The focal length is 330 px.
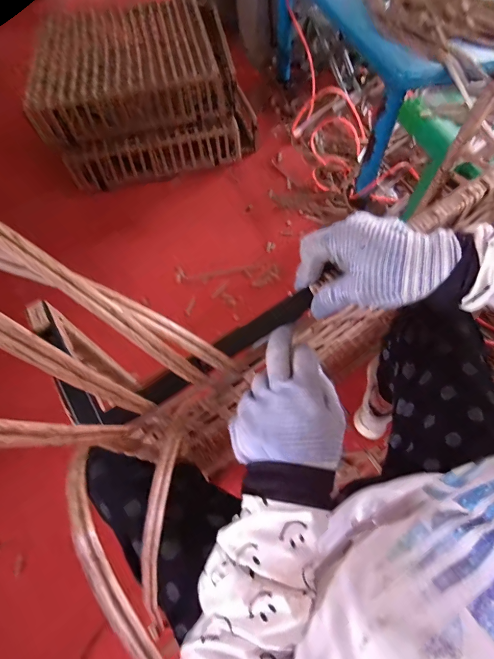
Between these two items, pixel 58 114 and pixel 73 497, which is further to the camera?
pixel 58 114

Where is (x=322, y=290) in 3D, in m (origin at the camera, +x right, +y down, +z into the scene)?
(0.062, -0.032, 0.269)

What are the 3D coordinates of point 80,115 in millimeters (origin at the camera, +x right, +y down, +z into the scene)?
(-569, -734, 1131)

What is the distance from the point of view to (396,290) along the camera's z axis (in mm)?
233

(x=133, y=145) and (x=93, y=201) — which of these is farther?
(x=133, y=145)

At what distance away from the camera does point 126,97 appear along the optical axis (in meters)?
1.101

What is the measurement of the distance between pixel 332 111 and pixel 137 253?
109.5 cm

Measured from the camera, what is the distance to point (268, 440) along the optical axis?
231 mm

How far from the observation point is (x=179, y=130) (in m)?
1.212

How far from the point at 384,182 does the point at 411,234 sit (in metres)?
1.234

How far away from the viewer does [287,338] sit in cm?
26.2

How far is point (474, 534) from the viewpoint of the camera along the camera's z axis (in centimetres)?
18.3

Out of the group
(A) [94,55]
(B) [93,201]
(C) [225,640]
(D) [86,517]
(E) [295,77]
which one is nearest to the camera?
(D) [86,517]

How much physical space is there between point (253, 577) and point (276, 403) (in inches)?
4.19

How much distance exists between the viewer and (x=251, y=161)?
1363mm

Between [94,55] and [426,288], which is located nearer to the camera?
[426,288]

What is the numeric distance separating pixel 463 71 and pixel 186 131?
89.1cm

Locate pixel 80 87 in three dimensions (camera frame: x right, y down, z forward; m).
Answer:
(-0.559, -0.814, 1.106)

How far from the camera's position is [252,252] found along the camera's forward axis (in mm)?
1146

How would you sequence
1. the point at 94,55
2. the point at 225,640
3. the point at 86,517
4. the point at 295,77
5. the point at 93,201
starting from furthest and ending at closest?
1. the point at 295,77
2. the point at 94,55
3. the point at 93,201
4. the point at 225,640
5. the point at 86,517

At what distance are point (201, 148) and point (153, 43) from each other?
0.415m

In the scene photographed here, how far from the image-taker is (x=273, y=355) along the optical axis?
0.253m

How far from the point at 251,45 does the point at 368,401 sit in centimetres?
191.0
